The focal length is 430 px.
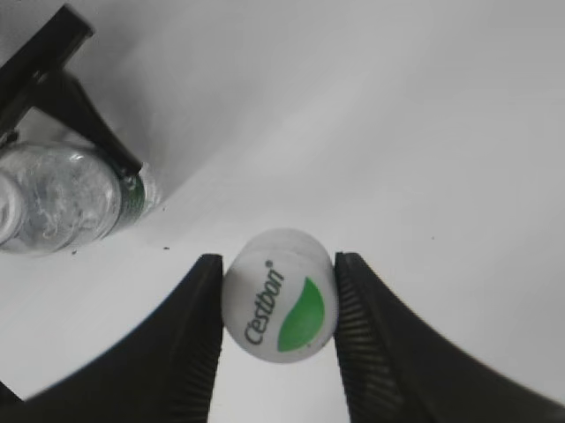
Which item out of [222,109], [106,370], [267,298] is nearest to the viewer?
[106,370]

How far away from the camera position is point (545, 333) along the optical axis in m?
0.35

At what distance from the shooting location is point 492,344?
1.137ft

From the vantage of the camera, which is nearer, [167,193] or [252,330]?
[252,330]

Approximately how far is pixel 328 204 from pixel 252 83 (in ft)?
0.36

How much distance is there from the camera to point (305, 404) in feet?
1.15

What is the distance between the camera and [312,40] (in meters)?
0.33

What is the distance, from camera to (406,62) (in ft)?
1.09

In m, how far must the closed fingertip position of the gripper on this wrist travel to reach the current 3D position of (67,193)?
0.13

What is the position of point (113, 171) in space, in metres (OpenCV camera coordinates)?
(-0.095, -0.013, 0.241)

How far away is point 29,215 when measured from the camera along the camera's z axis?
0.19 m

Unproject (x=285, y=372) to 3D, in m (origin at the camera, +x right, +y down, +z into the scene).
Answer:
(0.001, 0.142, 0.347)

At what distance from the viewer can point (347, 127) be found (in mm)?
333

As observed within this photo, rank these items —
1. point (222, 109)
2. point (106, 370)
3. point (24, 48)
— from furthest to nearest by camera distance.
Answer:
point (222, 109) → point (24, 48) → point (106, 370)

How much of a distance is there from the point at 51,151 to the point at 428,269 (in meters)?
0.27

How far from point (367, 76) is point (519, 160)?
0.444 ft

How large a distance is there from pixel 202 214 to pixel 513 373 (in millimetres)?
277

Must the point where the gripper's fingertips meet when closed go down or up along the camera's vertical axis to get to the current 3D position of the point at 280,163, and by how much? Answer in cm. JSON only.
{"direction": "up", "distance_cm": 5.0}

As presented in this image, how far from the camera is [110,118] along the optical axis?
0.33 metres

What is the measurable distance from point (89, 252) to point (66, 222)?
5.41 inches

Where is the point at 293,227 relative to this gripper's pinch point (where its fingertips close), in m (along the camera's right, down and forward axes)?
(0.008, 0.000, 0.217)

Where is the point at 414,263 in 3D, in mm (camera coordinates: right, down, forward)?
(102, 55, 342)

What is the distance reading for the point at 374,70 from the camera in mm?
331

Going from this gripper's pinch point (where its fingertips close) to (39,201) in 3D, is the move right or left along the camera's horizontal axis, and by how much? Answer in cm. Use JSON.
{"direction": "left", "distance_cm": 10.5}

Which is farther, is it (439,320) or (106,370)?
(439,320)

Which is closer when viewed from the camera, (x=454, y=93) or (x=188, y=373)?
(x=188, y=373)

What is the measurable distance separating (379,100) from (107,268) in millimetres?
246
